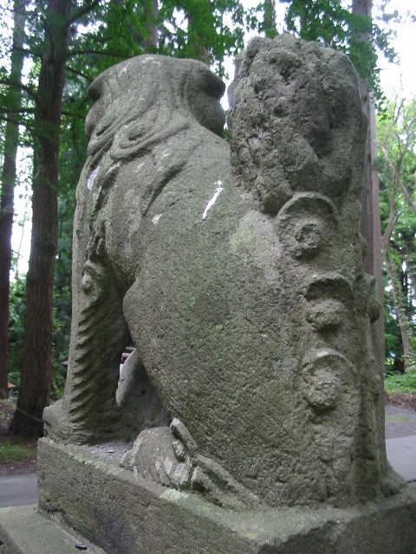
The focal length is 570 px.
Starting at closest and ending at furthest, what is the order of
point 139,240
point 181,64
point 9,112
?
point 139,240, point 181,64, point 9,112

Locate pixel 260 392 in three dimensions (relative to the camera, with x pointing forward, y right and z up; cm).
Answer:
(141, 13, -29)

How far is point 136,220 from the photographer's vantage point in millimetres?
1880

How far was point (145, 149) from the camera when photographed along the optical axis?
6.57ft

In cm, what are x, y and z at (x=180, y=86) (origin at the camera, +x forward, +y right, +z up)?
(228, -11, 76)

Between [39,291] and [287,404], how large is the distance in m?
4.68

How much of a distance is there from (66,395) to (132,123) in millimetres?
1058

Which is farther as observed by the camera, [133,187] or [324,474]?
[133,187]

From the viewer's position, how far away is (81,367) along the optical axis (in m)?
2.13

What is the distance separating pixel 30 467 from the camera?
189 inches

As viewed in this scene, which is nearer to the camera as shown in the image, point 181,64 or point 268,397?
point 268,397

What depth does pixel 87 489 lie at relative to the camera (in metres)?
1.90

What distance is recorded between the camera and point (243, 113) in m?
1.59

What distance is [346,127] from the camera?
1553 millimetres

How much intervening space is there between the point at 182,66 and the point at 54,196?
12.1ft

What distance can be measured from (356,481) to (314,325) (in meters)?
0.40

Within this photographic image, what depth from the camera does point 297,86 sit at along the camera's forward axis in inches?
58.7

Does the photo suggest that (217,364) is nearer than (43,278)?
Yes

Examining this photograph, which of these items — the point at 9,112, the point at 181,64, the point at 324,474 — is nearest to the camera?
the point at 324,474

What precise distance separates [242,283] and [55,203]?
15.3ft

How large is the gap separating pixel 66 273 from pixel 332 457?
10.6 m

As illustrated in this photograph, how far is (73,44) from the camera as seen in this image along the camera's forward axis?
6176 millimetres

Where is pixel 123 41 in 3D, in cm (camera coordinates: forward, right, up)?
(592, -87, 244)
